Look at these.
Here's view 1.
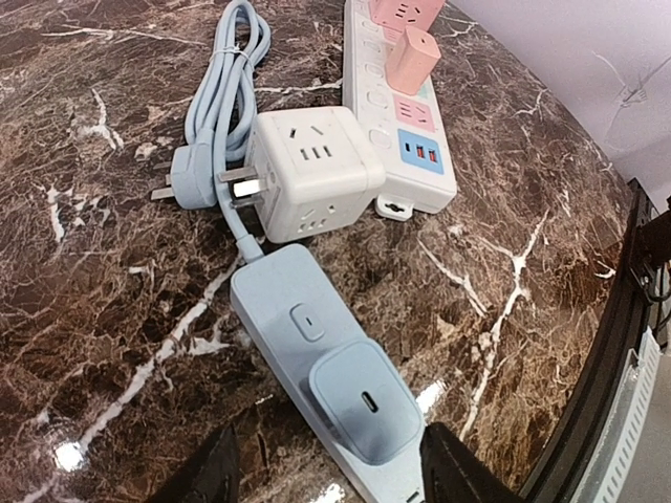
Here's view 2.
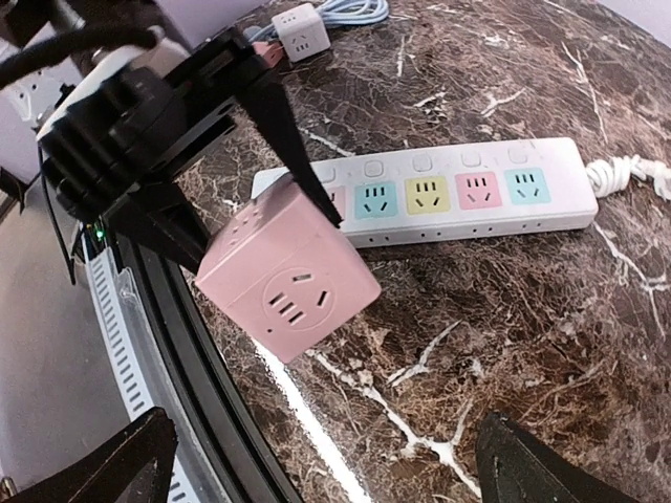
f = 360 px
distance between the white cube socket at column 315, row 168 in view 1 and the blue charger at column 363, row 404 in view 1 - 10.6 cm.
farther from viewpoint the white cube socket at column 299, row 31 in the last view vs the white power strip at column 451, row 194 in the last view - The white cube socket.
